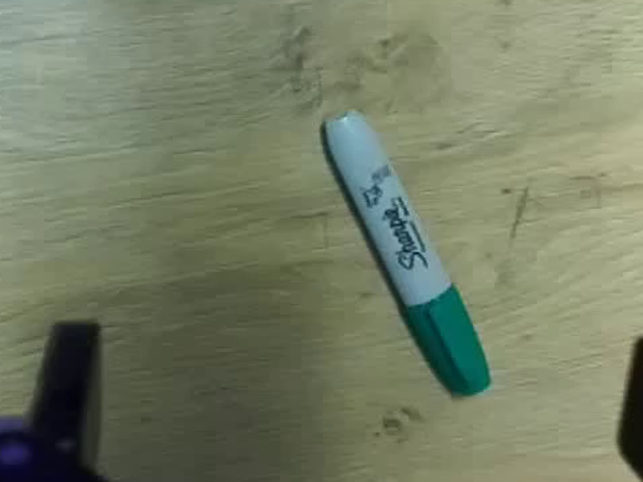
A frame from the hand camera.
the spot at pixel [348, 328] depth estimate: 42.8 cm
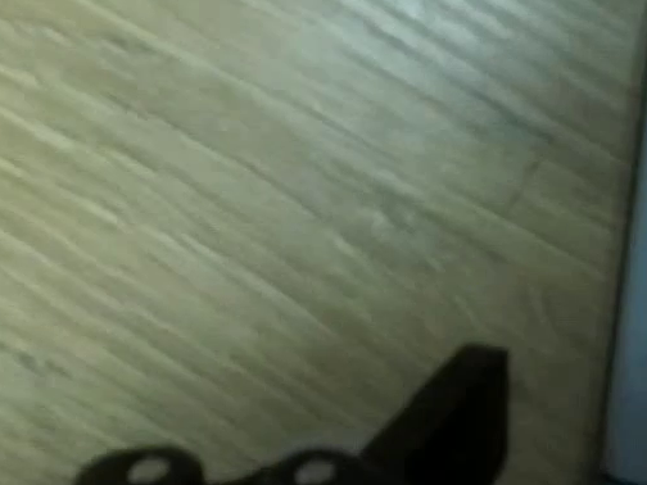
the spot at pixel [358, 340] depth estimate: 15.6 cm
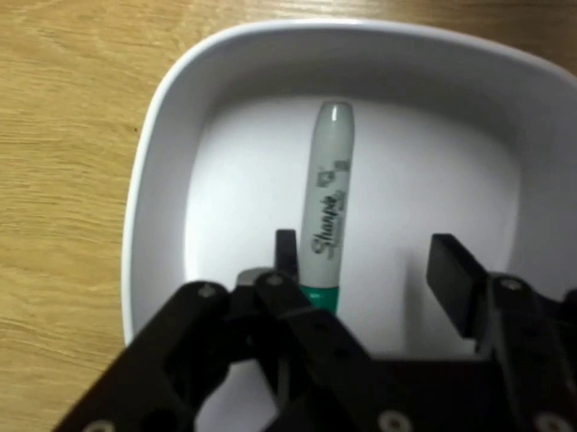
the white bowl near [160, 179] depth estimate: 19.2 cm
